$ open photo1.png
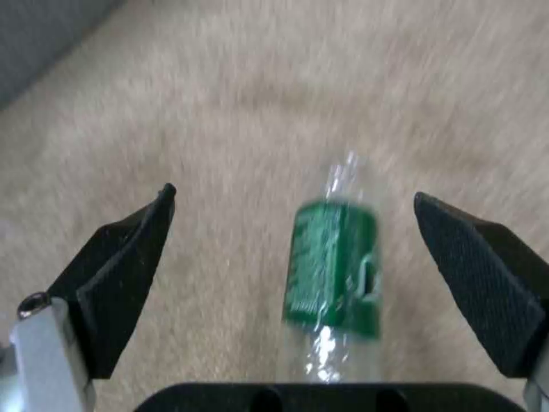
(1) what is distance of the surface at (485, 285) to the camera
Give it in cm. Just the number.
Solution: 8.3
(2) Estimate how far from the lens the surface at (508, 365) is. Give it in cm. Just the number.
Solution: 7.7
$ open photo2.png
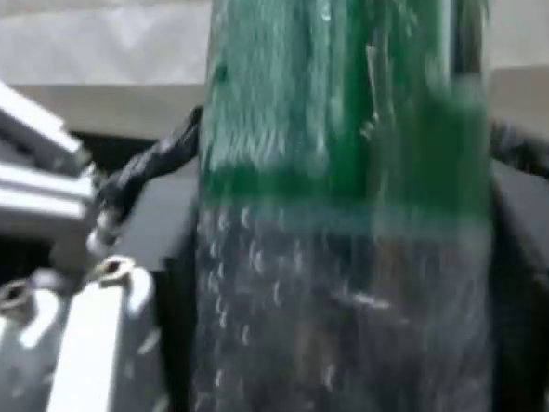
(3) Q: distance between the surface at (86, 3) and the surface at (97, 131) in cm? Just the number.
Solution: 8.7
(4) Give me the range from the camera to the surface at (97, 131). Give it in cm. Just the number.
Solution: 35.0
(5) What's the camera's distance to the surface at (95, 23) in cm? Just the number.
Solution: 28.6
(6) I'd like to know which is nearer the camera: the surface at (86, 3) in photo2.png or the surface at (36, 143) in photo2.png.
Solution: surface at (36, 143) in photo2.png
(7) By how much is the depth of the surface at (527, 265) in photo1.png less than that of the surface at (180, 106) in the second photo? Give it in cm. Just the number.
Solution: 23.2
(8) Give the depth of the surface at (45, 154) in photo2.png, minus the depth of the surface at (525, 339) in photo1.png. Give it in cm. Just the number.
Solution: 8.4
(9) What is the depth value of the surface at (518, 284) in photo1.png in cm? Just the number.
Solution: 7.2
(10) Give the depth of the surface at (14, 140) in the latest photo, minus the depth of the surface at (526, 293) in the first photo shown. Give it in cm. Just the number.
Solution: 7.8
